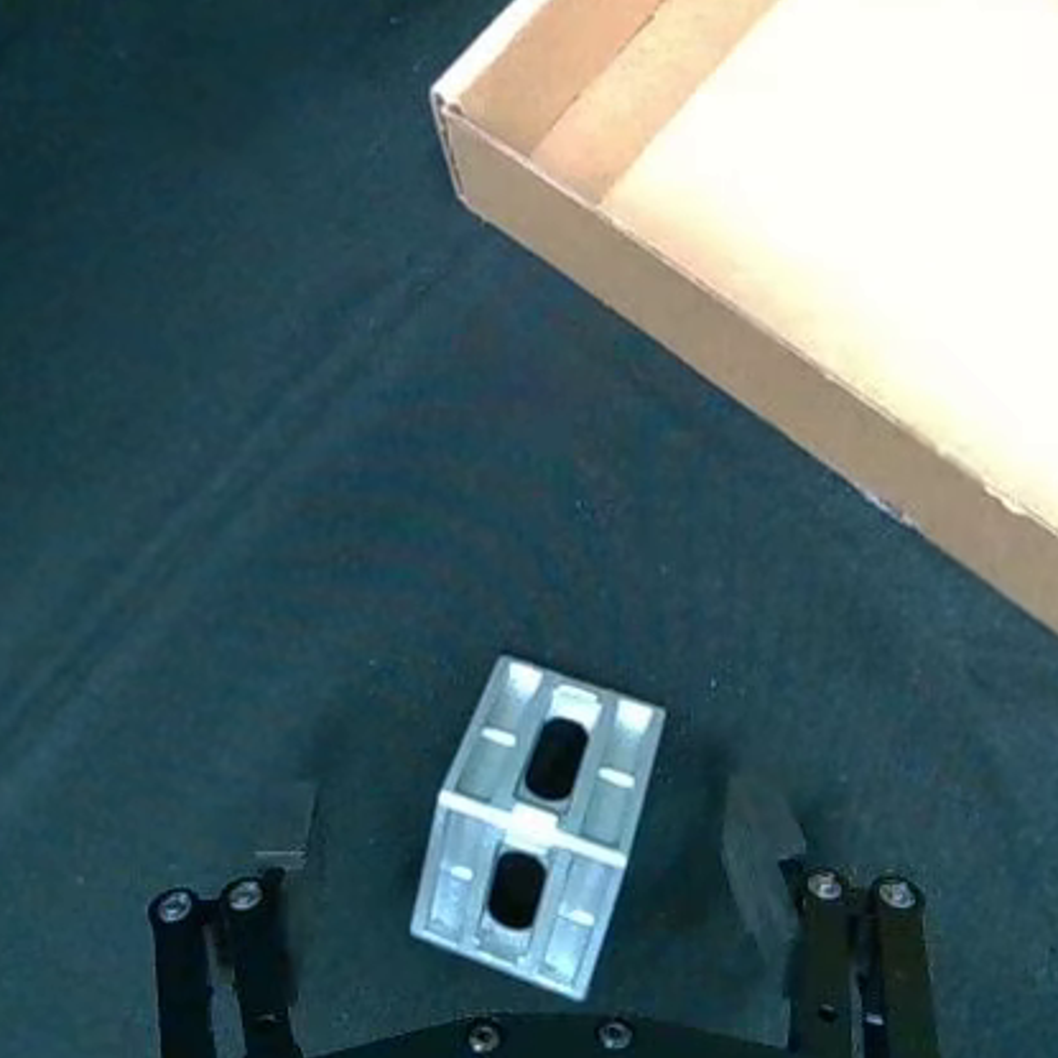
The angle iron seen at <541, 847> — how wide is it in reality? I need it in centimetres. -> 3.3 cm
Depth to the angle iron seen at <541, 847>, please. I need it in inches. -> 6.6 in
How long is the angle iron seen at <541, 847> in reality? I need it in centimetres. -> 5.4 cm
